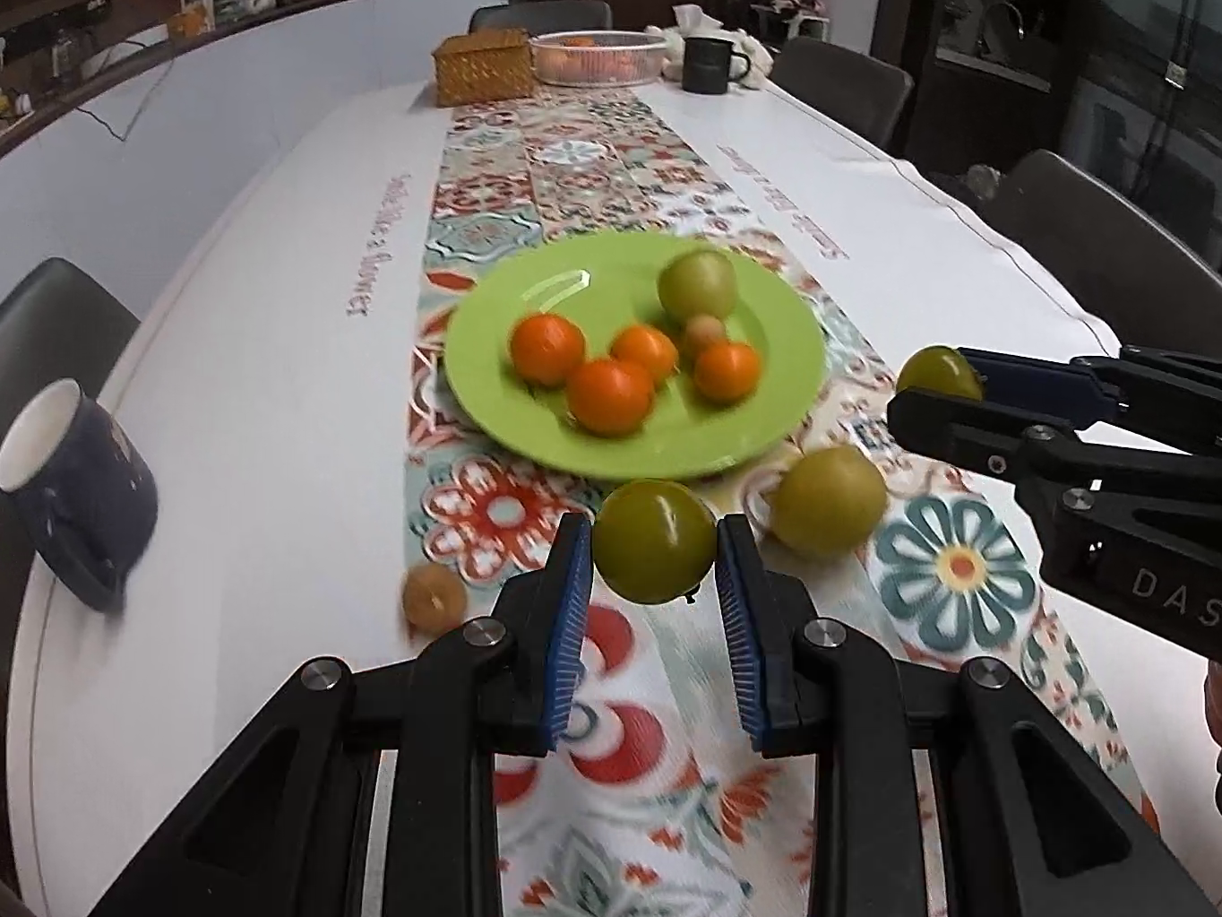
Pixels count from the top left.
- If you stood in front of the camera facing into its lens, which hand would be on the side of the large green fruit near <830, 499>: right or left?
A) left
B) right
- A)
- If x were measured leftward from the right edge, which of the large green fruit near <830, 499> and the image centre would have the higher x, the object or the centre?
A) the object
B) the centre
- B)
